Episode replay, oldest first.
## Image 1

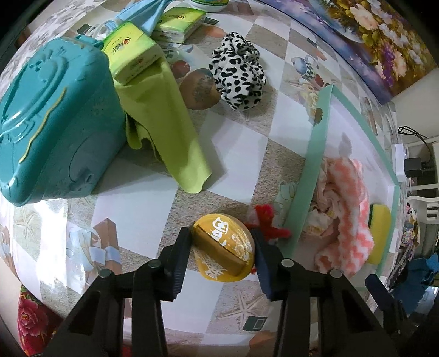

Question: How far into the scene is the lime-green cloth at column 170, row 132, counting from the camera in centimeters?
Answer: 11.8 centimetres

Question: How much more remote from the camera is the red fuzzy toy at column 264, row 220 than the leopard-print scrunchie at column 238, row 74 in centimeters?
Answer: 2.9 centimetres

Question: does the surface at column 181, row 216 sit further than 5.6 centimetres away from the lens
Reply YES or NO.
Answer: YES

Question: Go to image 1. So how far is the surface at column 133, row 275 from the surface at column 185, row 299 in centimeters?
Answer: 7.3 centimetres

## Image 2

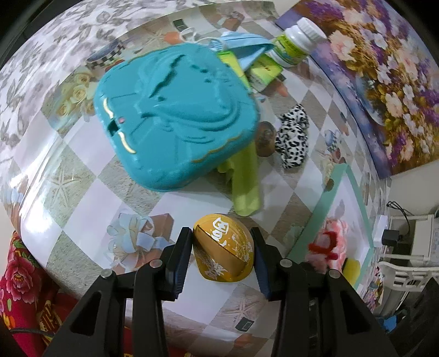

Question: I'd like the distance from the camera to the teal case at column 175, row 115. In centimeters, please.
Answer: 7.1 centimetres

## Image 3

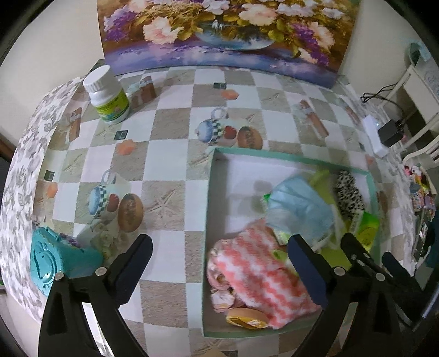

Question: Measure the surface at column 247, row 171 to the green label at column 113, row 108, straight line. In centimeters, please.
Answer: 23.8 centimetres

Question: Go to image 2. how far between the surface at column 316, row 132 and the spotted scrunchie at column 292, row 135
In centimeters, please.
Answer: 12.5 centimetres

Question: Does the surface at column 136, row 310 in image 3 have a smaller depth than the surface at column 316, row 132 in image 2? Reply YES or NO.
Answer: YES

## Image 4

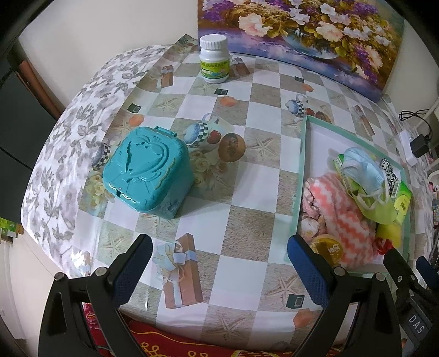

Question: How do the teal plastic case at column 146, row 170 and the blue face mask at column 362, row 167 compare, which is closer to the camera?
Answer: the teal plastic case

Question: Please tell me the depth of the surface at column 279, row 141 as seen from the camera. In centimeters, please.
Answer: 25.7 centimetres

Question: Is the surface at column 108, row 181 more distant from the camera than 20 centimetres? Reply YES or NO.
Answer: NO

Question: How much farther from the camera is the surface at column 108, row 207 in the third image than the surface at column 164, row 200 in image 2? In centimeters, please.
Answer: 5.2 centimetres

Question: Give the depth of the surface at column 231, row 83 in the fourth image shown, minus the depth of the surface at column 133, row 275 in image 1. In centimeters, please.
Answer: 23.6 centimetres

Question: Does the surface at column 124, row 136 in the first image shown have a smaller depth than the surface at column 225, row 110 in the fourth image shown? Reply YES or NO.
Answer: YES

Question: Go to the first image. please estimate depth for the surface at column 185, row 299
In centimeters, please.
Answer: 12.2 centimetres

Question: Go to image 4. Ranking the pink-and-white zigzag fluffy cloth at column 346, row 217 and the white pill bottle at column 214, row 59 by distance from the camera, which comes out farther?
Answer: the white pill bottle

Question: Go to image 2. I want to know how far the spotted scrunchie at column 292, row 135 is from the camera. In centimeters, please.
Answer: 16.2 centimetres

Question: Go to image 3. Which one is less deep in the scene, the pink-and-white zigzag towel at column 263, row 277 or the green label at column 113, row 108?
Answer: the pink-and-white zigzag towel

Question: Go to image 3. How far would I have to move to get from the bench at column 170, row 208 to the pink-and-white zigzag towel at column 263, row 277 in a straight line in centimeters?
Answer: 14.2 centimetres

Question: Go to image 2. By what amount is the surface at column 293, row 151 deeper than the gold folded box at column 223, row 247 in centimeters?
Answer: 6.1 centimetres

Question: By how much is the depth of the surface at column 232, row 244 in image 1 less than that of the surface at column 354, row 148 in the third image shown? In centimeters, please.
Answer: 17.2 centimetres

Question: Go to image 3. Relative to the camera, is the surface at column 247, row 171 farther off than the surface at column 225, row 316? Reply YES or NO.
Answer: YES

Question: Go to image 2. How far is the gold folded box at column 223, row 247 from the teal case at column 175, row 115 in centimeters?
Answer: 7.8 centimetres

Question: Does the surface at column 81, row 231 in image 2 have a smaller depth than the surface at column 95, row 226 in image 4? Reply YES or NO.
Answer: YES

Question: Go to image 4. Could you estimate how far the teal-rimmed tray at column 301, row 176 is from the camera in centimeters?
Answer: 20.6 centimetres

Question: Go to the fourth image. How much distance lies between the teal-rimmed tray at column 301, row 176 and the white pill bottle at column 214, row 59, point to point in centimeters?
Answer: 25.6 centimetres

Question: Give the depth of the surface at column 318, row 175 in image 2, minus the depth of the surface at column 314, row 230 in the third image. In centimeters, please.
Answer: 7.2 centimetres

